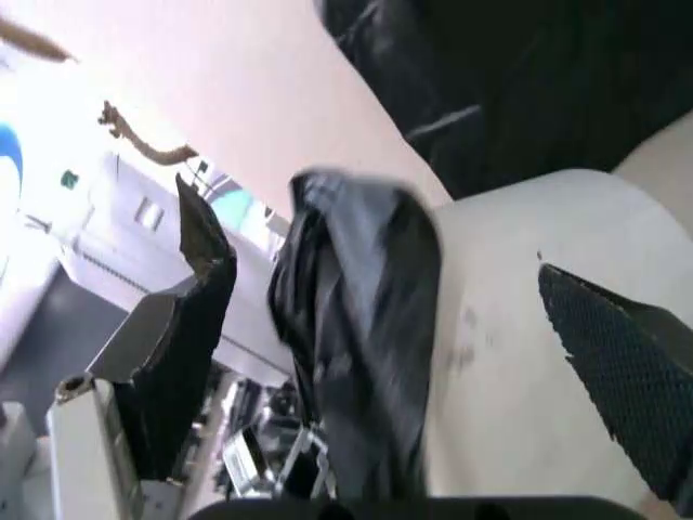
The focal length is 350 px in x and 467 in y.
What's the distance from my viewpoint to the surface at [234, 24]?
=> About 473 millimeters.
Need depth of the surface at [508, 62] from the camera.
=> About 315 millimeters.
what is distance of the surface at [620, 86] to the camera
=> About 312 millimeters.
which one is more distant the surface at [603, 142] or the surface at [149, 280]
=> The surface at [149, 280].
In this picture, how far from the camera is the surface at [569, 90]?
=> About 318 millimeters.
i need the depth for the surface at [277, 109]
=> About 568 millimeters.
